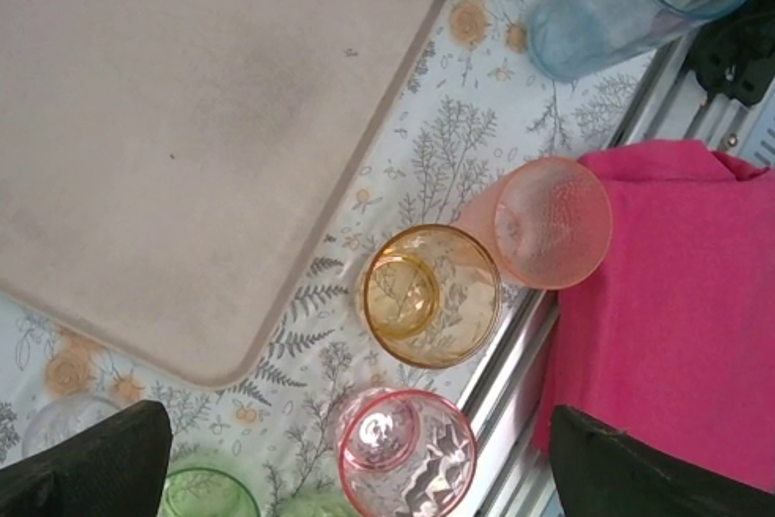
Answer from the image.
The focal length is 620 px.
If the camera pans right, does the magenta cloth at [670, 341] leave the frame earlier or later than whatever is at the centre right now?
later
Viewed in portrait after a clockwise quarter-turn, does the magenta cloth at [670, 341] lie toward the bottom or top?
bottom
